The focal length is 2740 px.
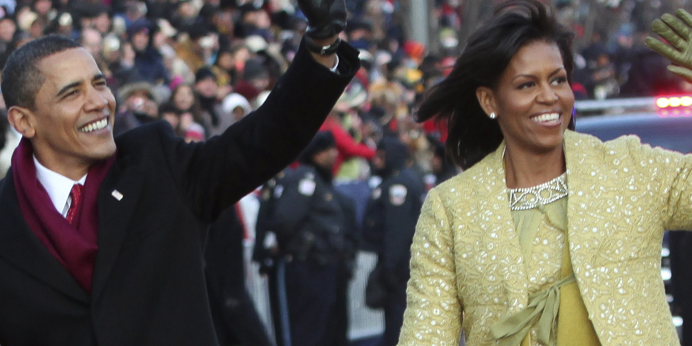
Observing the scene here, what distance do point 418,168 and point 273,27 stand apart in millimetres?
17105

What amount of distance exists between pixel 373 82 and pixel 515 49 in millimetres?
30436

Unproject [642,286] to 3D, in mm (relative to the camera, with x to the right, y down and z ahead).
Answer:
(789, 303, 7308)

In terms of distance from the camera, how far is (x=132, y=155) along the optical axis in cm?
768

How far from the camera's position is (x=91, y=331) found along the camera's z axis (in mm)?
7260

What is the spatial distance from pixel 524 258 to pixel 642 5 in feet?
213

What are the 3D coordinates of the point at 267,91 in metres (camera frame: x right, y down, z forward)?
(-0.85, -0.88, 29.61)

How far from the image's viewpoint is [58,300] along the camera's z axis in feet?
23.9

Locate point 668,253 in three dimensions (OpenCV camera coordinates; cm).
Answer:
(186, 46, 1586)

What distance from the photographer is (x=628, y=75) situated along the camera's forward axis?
72.2 feet

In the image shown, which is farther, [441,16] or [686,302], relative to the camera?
[441,16]

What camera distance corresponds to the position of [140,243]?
7.41 metres

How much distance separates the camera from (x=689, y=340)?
1525cm

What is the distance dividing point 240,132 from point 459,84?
3.50 feet

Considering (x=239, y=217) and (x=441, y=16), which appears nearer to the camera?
(x=239, y=217)

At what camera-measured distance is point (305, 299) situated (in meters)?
21.8

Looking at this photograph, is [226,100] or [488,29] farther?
[226,100]

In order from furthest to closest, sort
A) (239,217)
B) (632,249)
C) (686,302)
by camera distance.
(239,217) > (686,302) > (632,249)

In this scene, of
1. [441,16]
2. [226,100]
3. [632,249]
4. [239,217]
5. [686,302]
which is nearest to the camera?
[632,249]

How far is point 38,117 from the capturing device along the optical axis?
7.72m

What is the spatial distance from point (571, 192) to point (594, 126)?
343 inches

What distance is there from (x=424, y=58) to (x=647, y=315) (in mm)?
29537

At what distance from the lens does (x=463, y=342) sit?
654 inches
